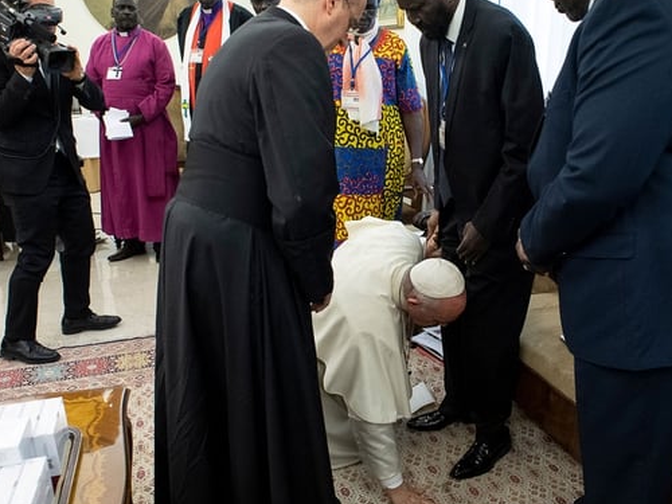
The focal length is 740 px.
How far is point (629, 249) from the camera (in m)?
1.88
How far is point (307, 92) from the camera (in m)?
2.04
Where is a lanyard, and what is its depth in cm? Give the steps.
Pixel: (445, 69)
Endpoints: (444, 116), (446, 39)
Apparent size = √((446 − 444)² + (116 − 39)²) = 77 px
Physical size ≈ 28.7 cm
Distance = focal length × physical size ÷ apparent size = 740 × 28.7 ÷ 77 = 275.8 cm
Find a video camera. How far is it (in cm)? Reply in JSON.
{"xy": [16, 23], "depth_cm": 316.9}
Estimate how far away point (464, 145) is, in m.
2.68
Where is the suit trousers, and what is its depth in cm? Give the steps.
Pixel: (483, 335)
Endpoints: (448, 206), (483, 440)
Apparent size = √((483 − 448)² + (440 − 206)²) = 237 px
Physical size ≈ 92.0 cm
Distance = focal length × physical size ÷ apparent size = 740 × 92.0 ÷ 237 = 287.3 cm
